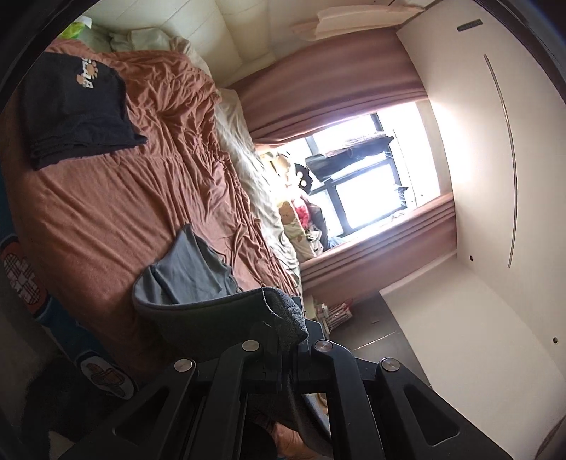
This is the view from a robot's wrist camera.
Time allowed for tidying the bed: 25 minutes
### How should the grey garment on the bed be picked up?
Pinch a fold of the fabric gently and lift it slowly so it doesn't snag.

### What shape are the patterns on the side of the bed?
Round

### In this image, is pixel (446,255) over 400 cm away from the camera?
no

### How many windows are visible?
One

### Checking: how far is the rust-brown bedspread at (106,198) from pixel (408,174) (cm)?
about 308 cm

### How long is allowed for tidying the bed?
Tidying the bed is allowed 25 minutes.

### Estimate the camera's range to the rust-brown bedspread at (106,198). [cm]
about 30 cm

